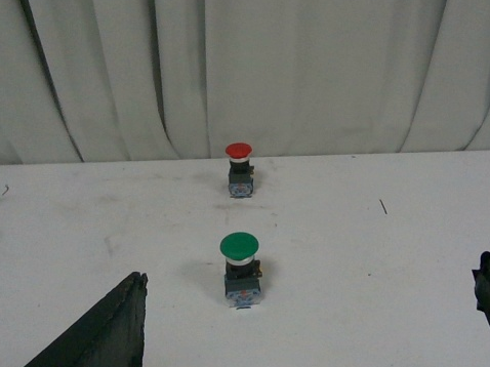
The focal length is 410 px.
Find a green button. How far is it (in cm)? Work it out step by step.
Pixel: (238, 246)
Opposite edges: (220, 246), (258, 246)
Size in pixels = 258 - 220 = 38 px
Actual size ≈ 3.7 cm
Distance from the camera = focal length × actual size / size in pixels = 410 × 3.7 / 38 = 39.9 cm
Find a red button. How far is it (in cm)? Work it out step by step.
Pixel: (238, 151)
Opposite edges: (226, 150), (251, 150)
Size in pixels = 251 - 226 = 25 px
Actual size ≈ 3.6 cm
Distance from the camera = focal length × actual size / size in pixels = 410 × 3.6 / 25 = 59.0 cm
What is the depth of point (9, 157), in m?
0.704
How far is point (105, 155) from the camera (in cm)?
70.2
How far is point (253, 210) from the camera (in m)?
0.577
